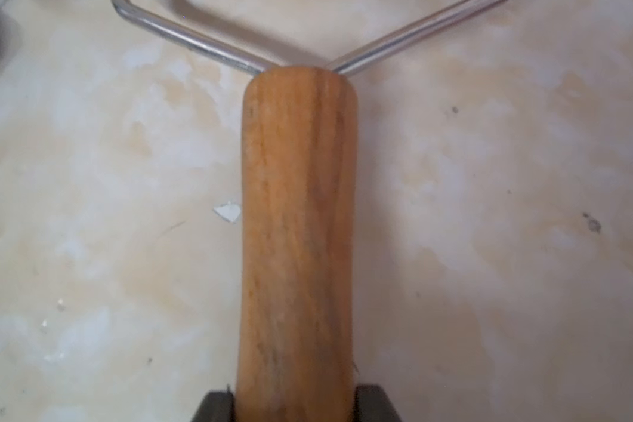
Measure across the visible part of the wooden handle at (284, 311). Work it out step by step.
Actual span ≈ 2.4 cm
Edge pixels: (242, 311), (351, 311)
Span in the image = 351 - 242 = 109 px
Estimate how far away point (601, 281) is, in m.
0.11
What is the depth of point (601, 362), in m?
0.10
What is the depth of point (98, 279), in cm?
11.9
